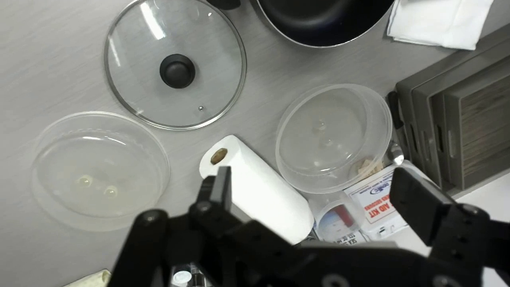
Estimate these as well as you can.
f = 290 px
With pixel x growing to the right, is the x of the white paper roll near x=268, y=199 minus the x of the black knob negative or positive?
positive

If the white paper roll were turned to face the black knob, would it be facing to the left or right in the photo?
left

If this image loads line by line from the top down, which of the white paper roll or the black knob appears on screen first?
the black knob

